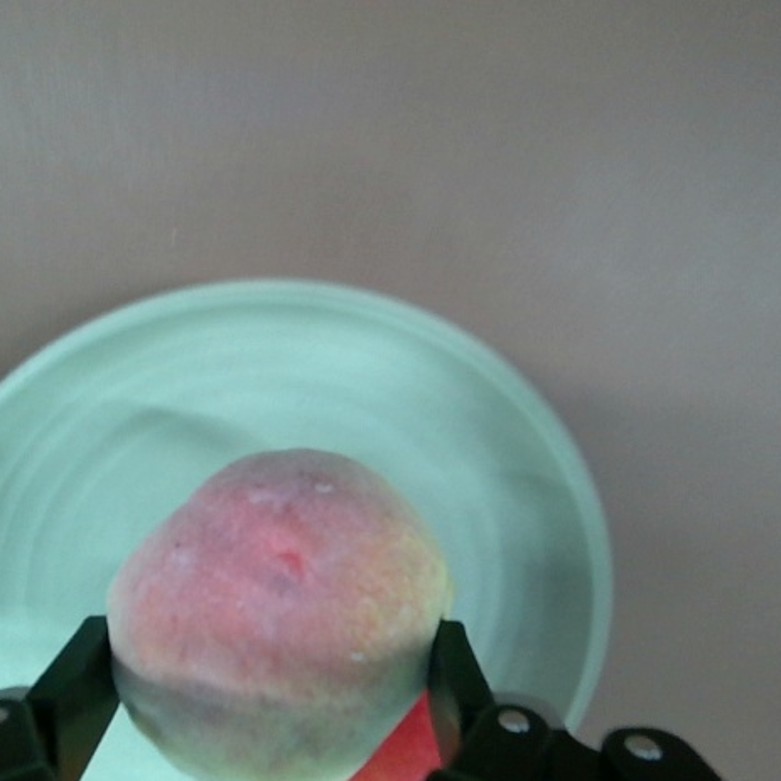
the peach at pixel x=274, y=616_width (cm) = 7.0
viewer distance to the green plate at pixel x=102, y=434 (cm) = 20.7
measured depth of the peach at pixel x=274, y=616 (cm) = 12.0
